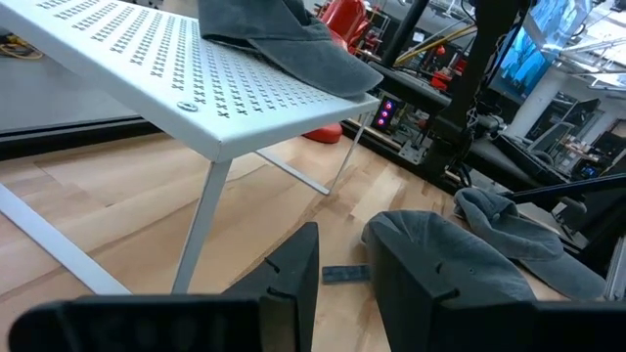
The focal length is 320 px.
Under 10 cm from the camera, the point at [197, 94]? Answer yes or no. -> no
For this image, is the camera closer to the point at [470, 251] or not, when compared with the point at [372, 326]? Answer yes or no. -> no
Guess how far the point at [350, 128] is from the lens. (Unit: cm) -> 83.1 cm
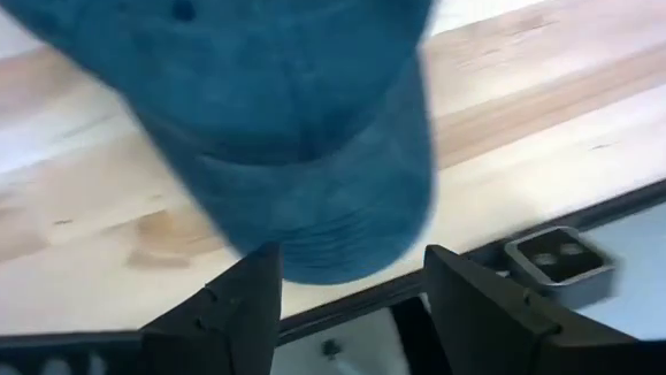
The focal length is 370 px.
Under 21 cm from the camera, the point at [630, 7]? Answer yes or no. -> no
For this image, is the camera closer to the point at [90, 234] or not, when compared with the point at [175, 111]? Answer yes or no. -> no
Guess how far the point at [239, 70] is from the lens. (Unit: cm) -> 18.5 cm
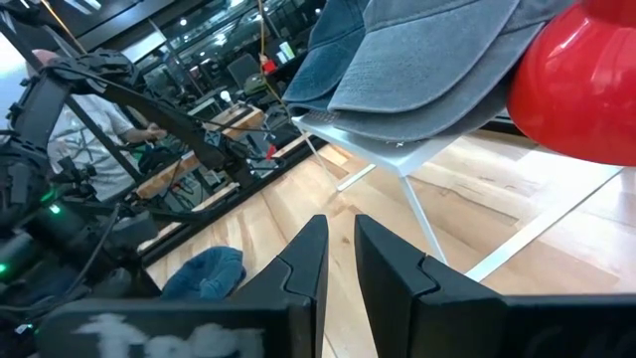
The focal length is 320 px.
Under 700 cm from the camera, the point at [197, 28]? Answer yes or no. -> yes
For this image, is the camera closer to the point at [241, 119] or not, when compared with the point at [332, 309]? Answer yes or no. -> no
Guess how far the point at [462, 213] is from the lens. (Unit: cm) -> 38.4 cm
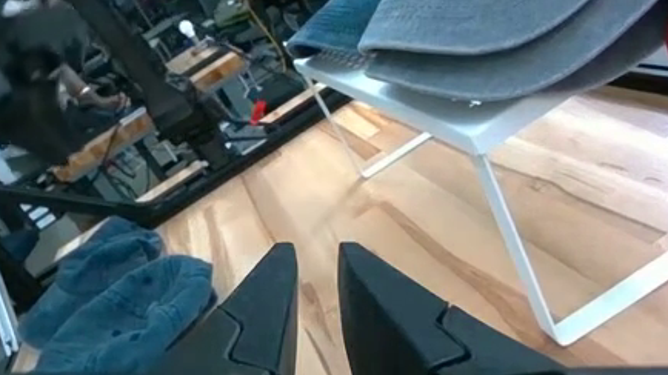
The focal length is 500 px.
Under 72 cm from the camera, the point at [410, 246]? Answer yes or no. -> yes
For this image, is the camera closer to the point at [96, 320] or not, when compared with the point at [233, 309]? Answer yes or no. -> no
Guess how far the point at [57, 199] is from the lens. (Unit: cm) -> 72.0 cm
